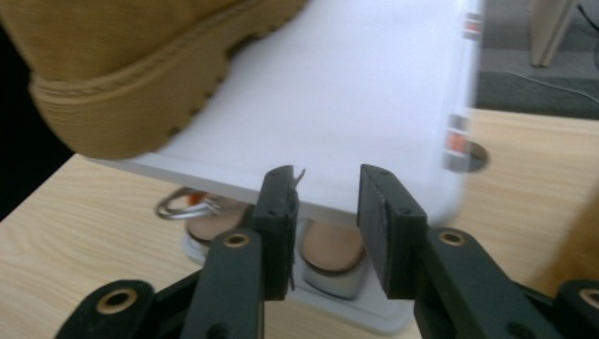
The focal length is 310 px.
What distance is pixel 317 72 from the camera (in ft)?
0.625

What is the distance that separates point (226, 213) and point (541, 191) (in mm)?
296

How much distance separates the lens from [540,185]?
0.966 feet

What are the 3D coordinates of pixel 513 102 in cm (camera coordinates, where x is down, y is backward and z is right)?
(-27.0, -123.0, 86.6)

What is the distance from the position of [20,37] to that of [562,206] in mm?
404

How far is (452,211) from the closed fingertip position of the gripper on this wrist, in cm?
4.3

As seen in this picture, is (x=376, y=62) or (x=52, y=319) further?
(x=52, y=319)

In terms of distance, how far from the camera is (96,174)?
44.7 cm

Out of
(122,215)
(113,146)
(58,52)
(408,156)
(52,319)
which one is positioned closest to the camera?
(408,156)

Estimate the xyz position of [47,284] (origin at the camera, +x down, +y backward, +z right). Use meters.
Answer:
(0.128, -0.339, -0.280)

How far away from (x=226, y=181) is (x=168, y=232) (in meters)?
0.242

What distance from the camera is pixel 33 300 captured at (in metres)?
0.330

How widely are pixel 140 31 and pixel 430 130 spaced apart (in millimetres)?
149

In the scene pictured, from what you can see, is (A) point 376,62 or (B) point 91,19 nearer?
(B) point 91,19

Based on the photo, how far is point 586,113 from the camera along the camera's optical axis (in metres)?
1.125

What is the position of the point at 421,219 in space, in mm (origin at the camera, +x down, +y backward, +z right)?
(12, -71, 28)

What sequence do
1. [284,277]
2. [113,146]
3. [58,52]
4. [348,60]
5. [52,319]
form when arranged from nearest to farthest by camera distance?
1. [284,277]
2. [58,52]
3. [113,146]
4. [348,60]
5. [52,319]

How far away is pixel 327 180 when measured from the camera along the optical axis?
124mm

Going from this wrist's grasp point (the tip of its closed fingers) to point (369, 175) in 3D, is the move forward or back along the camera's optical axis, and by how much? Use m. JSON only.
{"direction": "back", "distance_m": 0.020}

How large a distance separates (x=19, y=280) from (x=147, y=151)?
323 millimetres

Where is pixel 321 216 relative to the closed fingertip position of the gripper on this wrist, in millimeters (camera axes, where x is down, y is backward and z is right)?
(12, -7, 0)

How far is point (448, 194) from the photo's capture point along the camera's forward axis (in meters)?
0.099

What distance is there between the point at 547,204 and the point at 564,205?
0.013 meters

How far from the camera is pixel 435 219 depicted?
9.5 centimetres

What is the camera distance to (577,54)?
1.319m

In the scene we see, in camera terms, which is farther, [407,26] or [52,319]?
[52,319]

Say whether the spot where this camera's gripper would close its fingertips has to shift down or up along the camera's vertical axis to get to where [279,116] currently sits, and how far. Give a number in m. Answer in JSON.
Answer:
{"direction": "up", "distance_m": 0.036}
